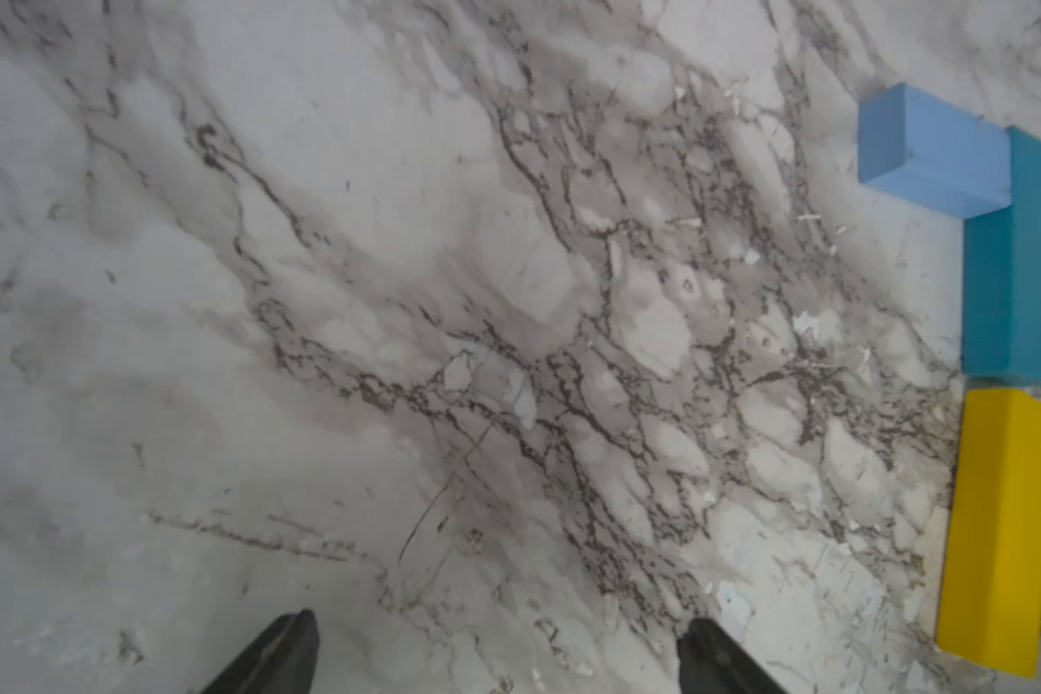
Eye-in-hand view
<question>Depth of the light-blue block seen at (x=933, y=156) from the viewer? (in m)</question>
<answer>0.159 m.</answer>
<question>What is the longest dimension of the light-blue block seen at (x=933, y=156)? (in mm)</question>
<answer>around 62 mm</answer>
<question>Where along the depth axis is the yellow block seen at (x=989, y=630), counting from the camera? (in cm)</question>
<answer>The depth is 15.7 cm.</answer>
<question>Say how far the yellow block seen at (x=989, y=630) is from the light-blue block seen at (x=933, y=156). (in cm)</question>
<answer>Close to 15.1 cm.</answer>
